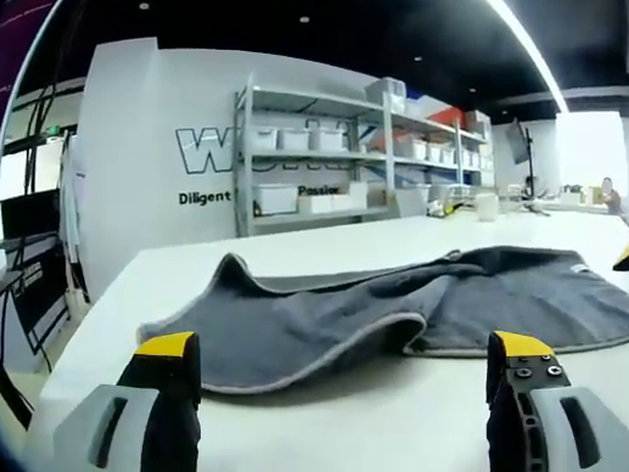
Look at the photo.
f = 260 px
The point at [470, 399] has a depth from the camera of 0.14 metres.
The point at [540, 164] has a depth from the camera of 4.07 metres.
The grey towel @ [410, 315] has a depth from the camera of 0.18 metres.
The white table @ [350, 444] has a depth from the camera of 0.12 metres.
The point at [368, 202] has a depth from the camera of 2.89 metres.
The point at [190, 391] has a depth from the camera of 0.08 metres.
